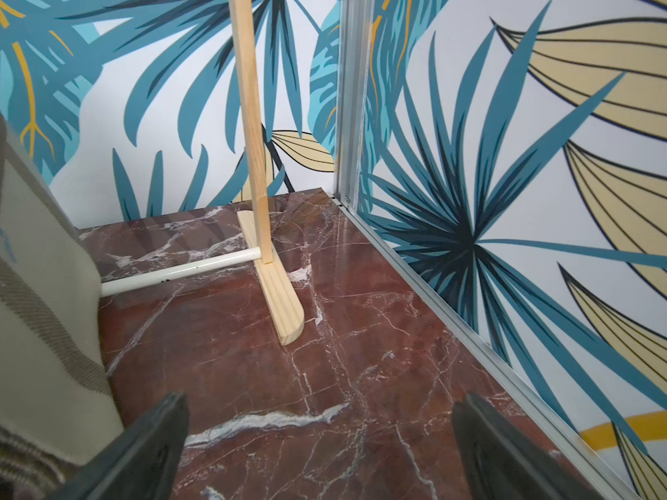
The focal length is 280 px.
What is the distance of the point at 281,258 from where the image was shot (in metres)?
0.353

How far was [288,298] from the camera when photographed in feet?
0.943

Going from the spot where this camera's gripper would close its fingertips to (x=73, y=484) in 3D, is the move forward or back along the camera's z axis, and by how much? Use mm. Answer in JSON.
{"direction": "back", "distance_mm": 39}

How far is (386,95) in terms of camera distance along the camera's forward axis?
15.64 inches

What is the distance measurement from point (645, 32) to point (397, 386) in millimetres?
266

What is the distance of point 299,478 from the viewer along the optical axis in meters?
0.184

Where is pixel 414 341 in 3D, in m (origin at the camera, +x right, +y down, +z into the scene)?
(0.075, 0.080, 0.271)

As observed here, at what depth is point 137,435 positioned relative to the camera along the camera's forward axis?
0.072 metres

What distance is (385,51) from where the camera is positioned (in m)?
0.380

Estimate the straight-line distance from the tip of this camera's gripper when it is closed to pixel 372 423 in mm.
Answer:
141

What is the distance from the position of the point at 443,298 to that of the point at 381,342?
0.516 ft

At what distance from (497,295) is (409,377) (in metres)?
0.138

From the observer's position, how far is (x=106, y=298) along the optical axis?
28.7cm

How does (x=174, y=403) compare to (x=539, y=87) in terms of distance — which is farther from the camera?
(x=539, y=87)

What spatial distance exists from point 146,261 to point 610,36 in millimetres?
456

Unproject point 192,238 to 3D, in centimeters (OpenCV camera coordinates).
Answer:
(-19.4, -1.4, 37.5)

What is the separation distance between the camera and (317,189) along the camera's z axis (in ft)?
1.660

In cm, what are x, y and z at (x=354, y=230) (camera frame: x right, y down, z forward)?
(3.0, -2.6, 41.0)

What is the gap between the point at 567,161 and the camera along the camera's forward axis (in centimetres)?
22.2

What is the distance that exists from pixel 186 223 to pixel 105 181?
0.118 m

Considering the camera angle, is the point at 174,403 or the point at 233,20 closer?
the point at 174,403

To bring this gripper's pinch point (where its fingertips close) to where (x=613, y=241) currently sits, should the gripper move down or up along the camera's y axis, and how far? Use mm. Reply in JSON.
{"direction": "up", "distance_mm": 55}

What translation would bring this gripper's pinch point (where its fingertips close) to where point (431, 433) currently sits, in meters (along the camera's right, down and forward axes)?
(0.075, 0.076, 0.115)

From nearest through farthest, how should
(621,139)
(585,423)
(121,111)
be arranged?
(621,139), (585,423), (121,111)

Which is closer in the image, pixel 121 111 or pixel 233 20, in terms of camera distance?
pixel 233 20

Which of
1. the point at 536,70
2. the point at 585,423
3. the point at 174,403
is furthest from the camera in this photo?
the point at 585,423

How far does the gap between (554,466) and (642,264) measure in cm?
20.7
